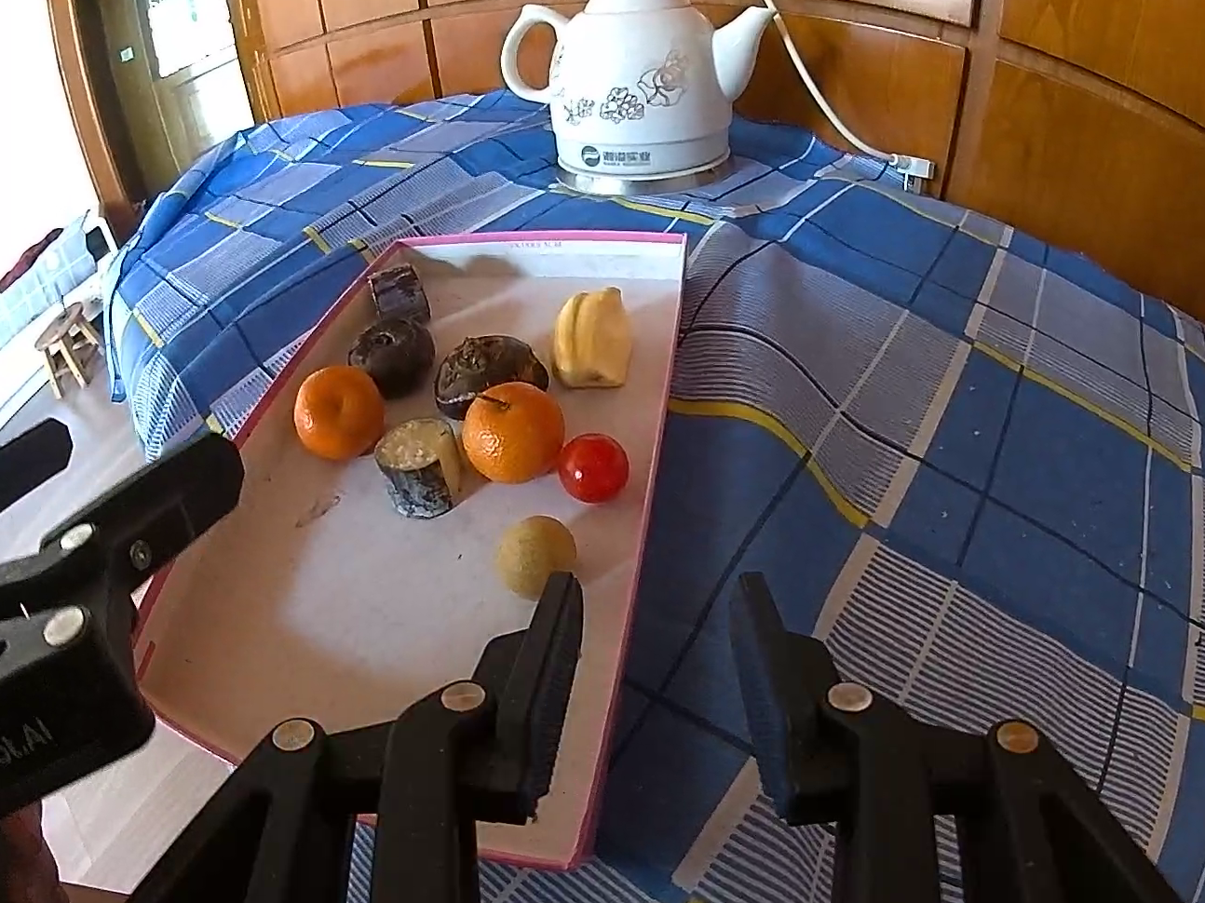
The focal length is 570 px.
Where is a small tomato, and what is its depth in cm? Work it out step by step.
Pixel: (593, 467)
Endpoints: (561, 484), (626, 452)
Size in the image = √((626 - 561)² + (484 - 452)²) = 72 px
Physical size ≈ 2.6 cm
Distance = focal length × physical size / size in the image = 570 × 2.6 / 72 = 20.6 cm
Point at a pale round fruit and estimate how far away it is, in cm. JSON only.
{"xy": [534, 556], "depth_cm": 17.8}
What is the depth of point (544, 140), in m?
0.51
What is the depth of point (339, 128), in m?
0.68
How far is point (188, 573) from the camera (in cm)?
17.5
